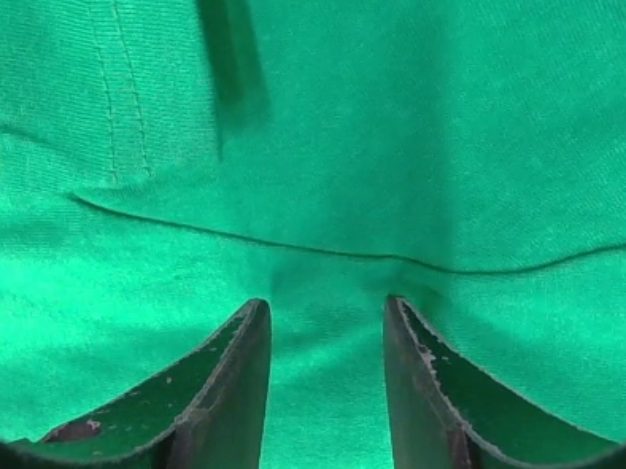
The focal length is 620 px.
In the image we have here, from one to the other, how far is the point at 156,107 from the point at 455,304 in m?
0.075

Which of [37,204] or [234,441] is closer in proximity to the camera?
[234,441]

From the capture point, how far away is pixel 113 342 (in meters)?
0.164

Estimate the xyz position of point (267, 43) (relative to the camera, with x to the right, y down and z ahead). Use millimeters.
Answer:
(-9, -36, 118)

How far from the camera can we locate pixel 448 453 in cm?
6.7

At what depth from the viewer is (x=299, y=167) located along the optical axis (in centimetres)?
12.9

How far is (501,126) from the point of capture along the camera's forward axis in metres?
0.119

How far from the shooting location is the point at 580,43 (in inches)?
4.36

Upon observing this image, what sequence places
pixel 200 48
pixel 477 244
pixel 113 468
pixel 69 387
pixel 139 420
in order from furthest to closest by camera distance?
pixel 69 387 > pixel 477 244 > pixel 200 48 > pixel 139 420 > pixel 113 468

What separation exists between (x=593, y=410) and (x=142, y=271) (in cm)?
11.5

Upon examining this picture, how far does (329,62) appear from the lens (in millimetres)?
118

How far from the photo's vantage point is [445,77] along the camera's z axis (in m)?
0.116

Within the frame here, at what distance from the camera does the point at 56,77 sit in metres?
0.117

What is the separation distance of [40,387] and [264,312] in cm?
8.3

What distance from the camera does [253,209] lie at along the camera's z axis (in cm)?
13.5

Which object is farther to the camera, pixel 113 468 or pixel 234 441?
pixel 234 441

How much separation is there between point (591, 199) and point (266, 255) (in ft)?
0.230

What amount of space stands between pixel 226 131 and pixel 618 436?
12.2 centimetres

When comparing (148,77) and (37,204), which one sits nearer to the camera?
(148,77)

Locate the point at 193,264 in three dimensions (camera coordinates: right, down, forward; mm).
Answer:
(-27, 7, 142)

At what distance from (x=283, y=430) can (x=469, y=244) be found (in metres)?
0.070

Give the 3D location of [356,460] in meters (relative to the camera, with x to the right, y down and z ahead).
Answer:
(0.011, 0.058, 0.159)

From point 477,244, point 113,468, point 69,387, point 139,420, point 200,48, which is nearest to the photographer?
point 113,468
